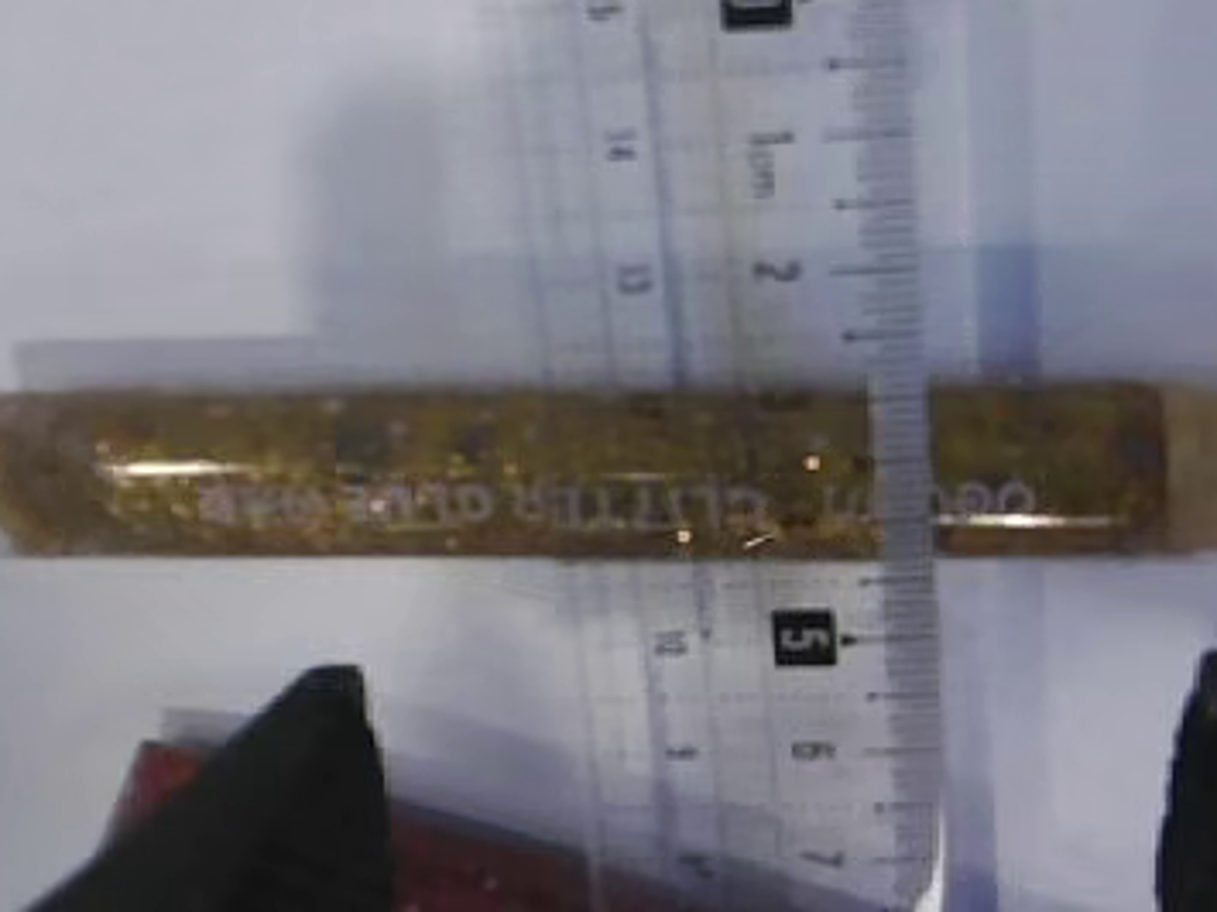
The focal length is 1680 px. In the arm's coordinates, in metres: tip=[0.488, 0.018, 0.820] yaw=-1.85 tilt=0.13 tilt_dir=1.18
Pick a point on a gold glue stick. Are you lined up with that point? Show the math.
Gold glue stick: pixel (711, 471)
Spot straight below the gripper: (782, 609)
Gap right in the picture: about -0.005 m
Gap up in the picture: about 0.011 m
Picture right, in the arm's axes = (cos(yaw), sin(yaw)) = (cos(-1.85), sin(-1.85)) = (-0.276, -0.961)
Picture up, in the arm's axes = (-sin(yaw), cos(yaw)) = (0.961, -0.276)
Move = gap right * picture right + gap up * picture up = -0.005 * (-0.276, -0.961) + 0.011 * (0.961, -0.276) = (0.012, 0.002) m
Goal = tip + move = (0.488, 0.018) + (0.012, 0.002) = (0.500, 0.020) m
Length of the move = sqrt(0.012^2 + 0.002^2) = 0.012 m
Lined up (within 0.02 m)? 0.012 < 0.02, so yes
